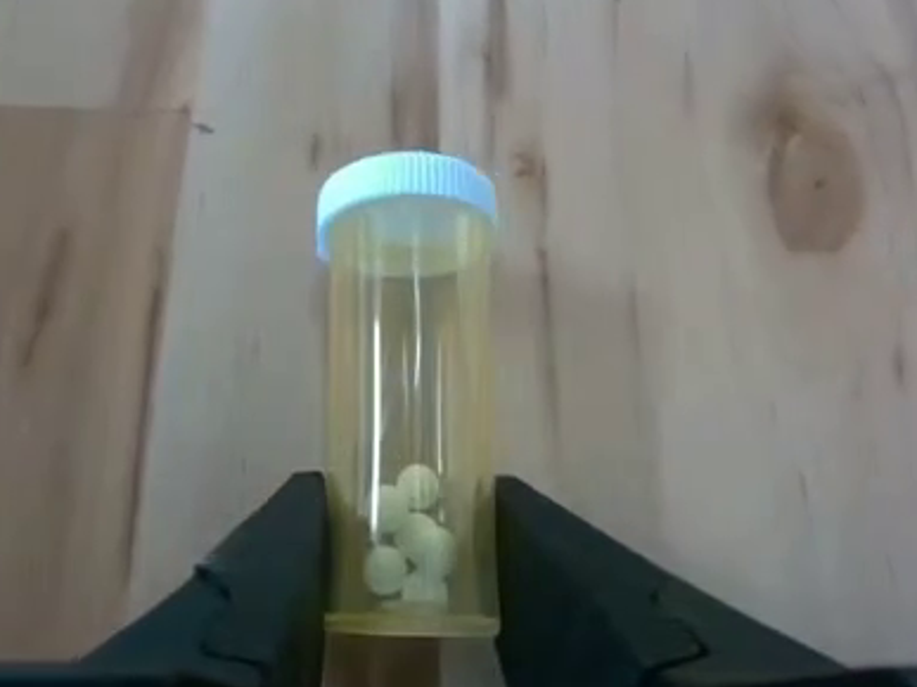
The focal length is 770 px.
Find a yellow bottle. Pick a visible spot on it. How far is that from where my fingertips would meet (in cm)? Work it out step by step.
Where the fingertips would meet: pixel (419, 515), depth ≈ 11.0 cm
Yellow bottle: pixel (408, 200), depth ≈ 10.0 cm
Forward = object depth − fingertip depth = 10.0 − 11.0 = -1.0 cm
Right of the fingertips ≈ -0.2 cm
Down from the fingertips ≈ -4.3 cm
Straight-line distance = √(forward² + right² + down²) = √((-1.0)² + (-0.2)² + (-4.3)²) = 4.4 cm
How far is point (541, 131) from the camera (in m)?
0.134
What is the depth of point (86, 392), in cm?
11.7
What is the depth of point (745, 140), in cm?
13.3
